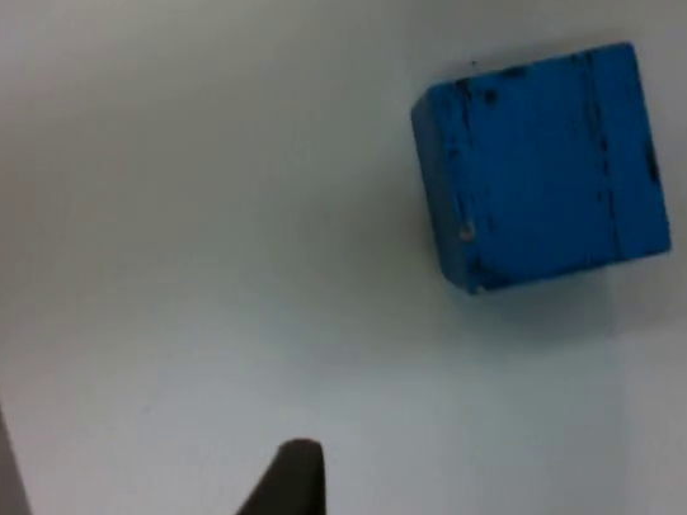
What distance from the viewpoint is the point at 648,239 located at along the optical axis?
18.7 centimetres

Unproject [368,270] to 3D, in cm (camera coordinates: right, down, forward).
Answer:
(0.8, 0.4, 22.9)

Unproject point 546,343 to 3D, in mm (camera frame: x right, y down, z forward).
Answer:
(61, 26, 231)

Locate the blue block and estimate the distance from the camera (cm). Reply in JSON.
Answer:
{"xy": [540, 164], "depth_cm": 18.7}

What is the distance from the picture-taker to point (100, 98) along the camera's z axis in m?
0.23

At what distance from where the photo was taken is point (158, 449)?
0.23 metres

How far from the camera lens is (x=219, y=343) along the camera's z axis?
228 mm

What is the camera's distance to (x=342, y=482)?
231 millimetres

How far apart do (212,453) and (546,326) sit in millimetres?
107

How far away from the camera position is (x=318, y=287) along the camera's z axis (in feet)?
0.75

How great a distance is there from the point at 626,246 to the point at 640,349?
57 millimetres

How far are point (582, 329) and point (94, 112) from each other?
0.512 ft

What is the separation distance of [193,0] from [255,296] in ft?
0.28

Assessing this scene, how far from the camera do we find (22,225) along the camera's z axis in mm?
226

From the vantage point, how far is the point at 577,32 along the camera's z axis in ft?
0.75
